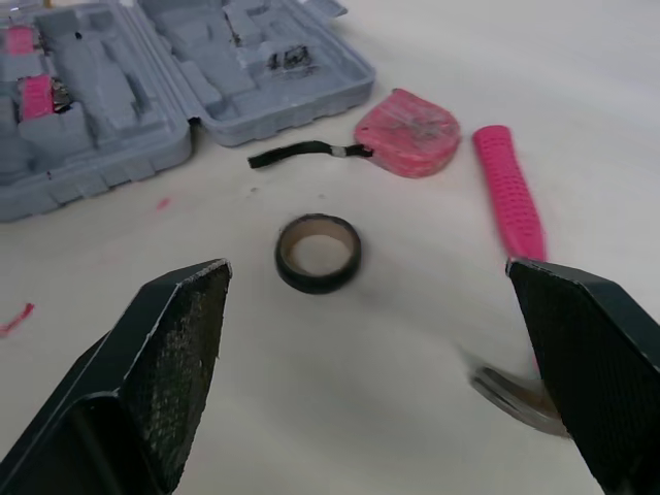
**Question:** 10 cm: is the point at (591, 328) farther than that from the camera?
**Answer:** no

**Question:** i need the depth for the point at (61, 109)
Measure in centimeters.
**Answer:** That's 25.9 cm.

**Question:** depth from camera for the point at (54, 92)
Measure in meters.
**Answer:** 0.268 m or so.

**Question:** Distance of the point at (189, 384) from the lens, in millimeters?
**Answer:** The camera is 73 mm from the point at (189, 384).

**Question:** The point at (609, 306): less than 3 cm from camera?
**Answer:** no

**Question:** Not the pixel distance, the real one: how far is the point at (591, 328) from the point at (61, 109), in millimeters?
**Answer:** roughly 308 mm

